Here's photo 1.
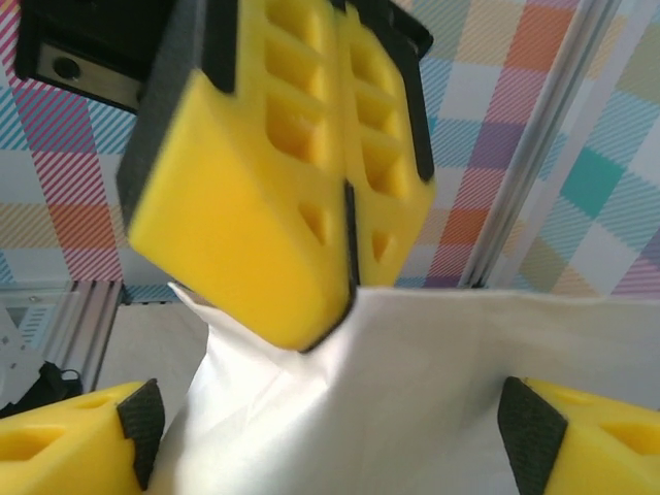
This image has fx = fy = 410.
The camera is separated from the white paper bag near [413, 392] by 7.6 centimetres.
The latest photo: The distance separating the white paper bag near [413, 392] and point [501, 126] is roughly 72.9 centimetres.
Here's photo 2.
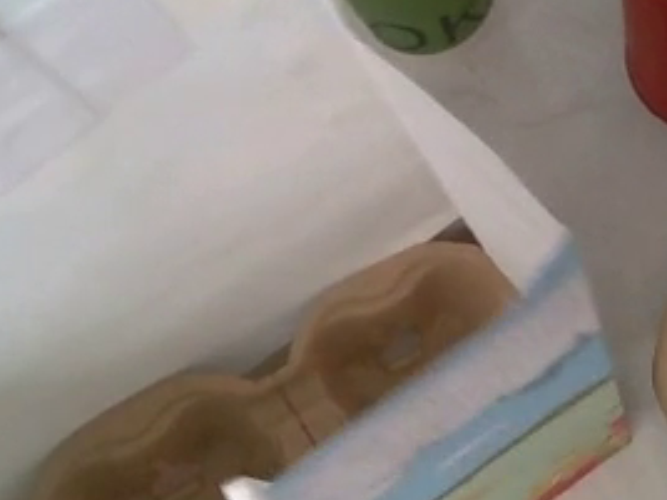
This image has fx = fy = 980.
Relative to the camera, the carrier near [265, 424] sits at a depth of 38.7 centimetres.
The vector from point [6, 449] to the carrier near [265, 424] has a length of 9.3 centimetres.
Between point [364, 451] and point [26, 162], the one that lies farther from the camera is point [26, 162].
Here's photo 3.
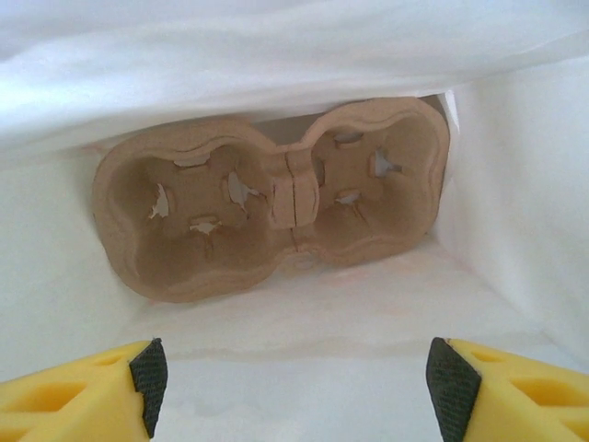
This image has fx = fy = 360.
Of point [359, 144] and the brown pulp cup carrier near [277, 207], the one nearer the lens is the brown pulp cup carrier near [277, 207].
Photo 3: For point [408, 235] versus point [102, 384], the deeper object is point [408, 235].
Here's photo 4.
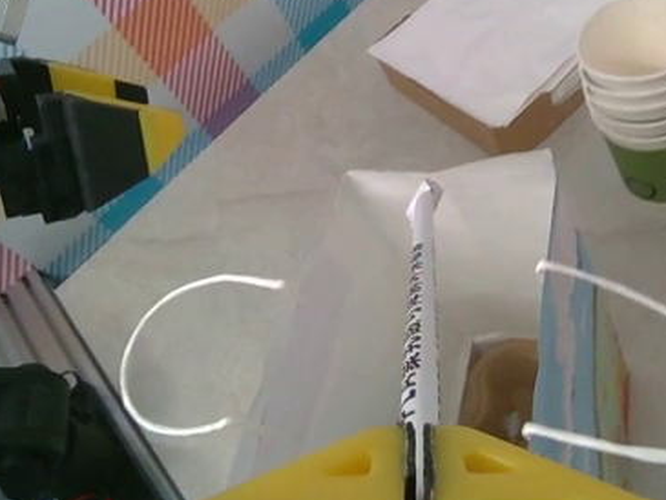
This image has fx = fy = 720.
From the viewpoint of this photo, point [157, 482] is 65.8 centimetres away.
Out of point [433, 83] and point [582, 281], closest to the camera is point [582, 281].
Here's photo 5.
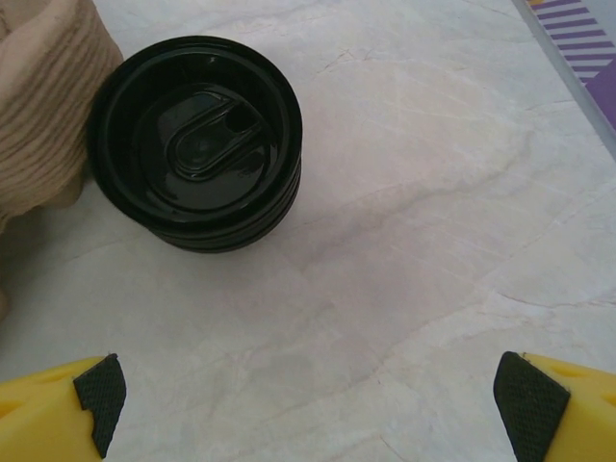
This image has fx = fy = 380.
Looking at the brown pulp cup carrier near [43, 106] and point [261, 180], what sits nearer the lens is the brown pulp cup carrier near [43, 106].
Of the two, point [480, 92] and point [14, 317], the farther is point [480, 92].
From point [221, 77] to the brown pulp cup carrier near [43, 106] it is 7.3 centimetres.
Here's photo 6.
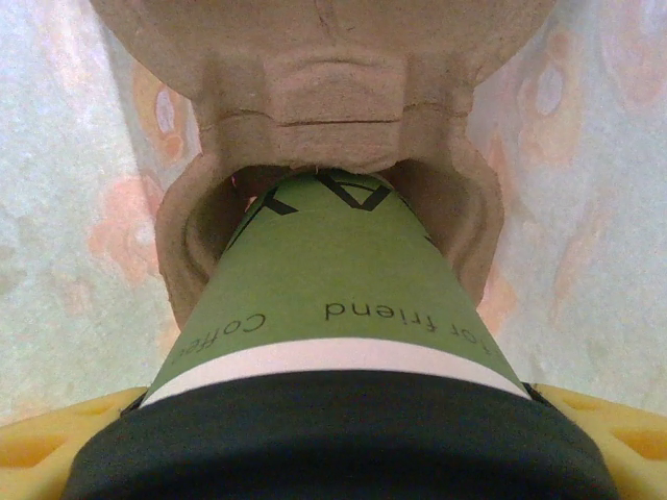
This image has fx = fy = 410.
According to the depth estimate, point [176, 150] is 16.3 centimetres from the camera.
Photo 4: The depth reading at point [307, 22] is 95.9 centimetres.
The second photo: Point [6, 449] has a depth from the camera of 35.4 centimetres.
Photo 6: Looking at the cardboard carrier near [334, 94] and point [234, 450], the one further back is the cardboard carrier near [334, 94].
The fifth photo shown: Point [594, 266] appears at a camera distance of 21.0 centimetres.
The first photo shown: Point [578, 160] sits 65.8 centimetres from the camera.
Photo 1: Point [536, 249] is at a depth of 74.7 centimetres.
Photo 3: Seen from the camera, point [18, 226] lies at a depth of 16.3 centimetres.
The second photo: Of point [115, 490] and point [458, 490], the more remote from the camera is point [115, 490].
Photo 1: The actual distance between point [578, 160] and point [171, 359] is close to 72.2 centimetres.
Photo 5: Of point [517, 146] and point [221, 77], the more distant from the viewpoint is point [517, 146].
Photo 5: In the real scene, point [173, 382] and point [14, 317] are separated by 8.5 centimetres, point to point.
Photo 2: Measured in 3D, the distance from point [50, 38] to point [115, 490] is 21.2 centimetres.
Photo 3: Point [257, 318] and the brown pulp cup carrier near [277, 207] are 6.5 centimetres apart.
